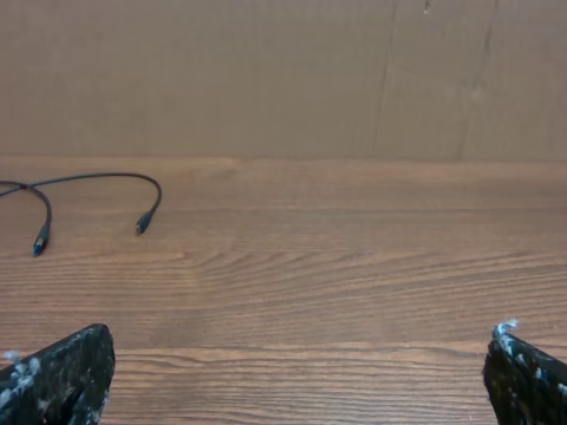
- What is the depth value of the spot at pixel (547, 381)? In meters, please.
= 0.070
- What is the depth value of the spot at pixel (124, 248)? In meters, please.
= 0.409
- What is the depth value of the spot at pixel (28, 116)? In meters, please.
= 0.592
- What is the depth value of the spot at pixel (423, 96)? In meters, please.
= 0.575
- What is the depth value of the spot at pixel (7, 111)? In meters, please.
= 0.589
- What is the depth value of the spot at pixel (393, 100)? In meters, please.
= 0.578
